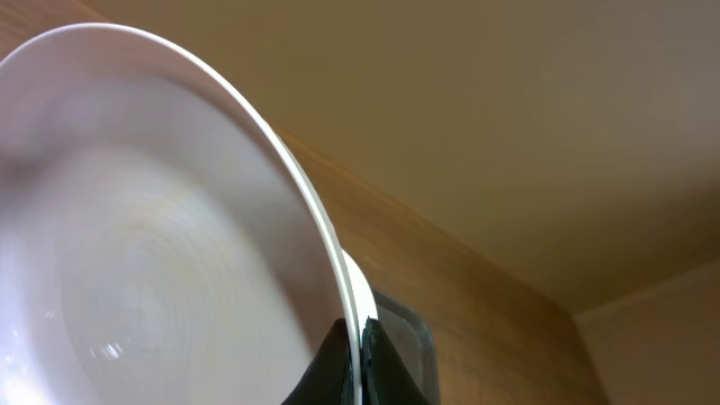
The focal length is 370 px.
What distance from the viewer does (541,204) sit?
682 millimetres

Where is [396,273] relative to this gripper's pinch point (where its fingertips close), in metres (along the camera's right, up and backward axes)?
(0.063, -0.079, -0.477)

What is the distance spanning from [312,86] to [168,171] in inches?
17.42

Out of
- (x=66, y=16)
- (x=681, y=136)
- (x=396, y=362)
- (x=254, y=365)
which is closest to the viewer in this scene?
(x=396, y=362)

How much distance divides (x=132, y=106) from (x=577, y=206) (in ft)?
2.46

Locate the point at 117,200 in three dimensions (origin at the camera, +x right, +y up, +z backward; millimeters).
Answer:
(-87, 0, -132)

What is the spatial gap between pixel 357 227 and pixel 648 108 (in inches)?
18.77

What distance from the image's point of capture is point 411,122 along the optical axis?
572mm

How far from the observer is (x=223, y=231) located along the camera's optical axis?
0.394 ft

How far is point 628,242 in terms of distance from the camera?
29.35 inches

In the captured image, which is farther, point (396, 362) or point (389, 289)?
point (389, 289)

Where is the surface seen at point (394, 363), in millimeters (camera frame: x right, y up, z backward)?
(7, -30, -68)

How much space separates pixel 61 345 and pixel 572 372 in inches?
35.39

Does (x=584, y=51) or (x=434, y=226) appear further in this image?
(x=434, y=226)

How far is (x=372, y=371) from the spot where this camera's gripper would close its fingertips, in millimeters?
30

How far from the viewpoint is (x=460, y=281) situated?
68.5 centimetres

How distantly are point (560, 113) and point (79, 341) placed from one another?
620 millimetres

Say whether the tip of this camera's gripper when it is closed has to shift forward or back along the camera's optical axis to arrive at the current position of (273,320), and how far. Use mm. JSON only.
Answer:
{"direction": "forward", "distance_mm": 24}

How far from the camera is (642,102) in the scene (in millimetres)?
540

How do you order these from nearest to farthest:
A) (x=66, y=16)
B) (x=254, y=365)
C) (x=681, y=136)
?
(x=254, y=365) < (x=66, y=16) < (x=681, y=136)

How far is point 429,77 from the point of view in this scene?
52.1cm

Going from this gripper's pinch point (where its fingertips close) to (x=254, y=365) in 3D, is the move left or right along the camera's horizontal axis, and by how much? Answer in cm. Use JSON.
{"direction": "left", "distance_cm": 3.4}

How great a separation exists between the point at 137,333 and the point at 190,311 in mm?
28

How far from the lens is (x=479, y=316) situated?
657mm

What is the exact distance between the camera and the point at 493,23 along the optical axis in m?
0.47

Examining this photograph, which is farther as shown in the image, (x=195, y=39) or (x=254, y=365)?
(x=195, y=39)

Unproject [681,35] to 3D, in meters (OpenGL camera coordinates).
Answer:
(0.425, 0.217, -0.474)
